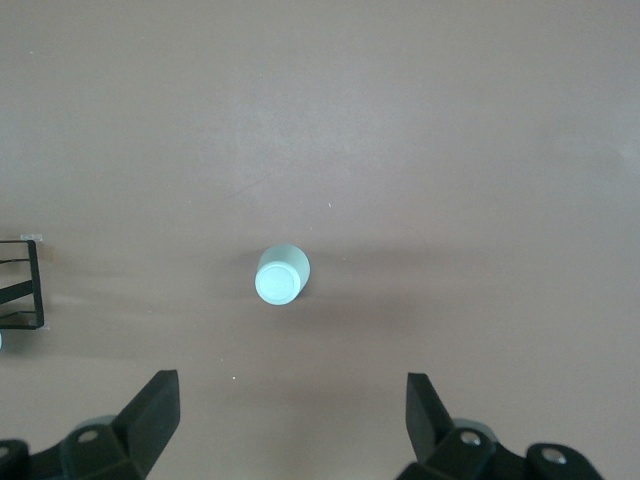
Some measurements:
fingertips → the light blue cup ... 316 millimetres.
